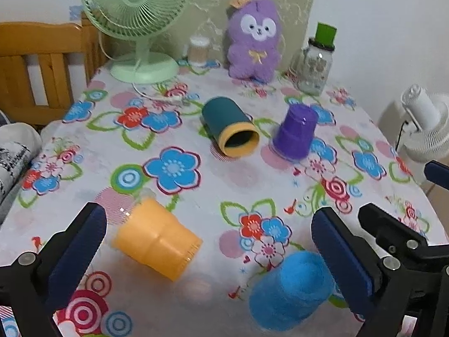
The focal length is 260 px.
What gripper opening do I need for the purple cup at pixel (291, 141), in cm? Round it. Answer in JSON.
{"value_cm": 6}
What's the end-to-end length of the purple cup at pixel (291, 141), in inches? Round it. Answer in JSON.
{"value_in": 4}
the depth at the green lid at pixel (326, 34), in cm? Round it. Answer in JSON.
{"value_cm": 54}
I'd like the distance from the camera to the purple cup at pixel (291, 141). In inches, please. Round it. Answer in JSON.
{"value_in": 15}
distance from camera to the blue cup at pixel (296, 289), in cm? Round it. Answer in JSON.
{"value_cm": 17}
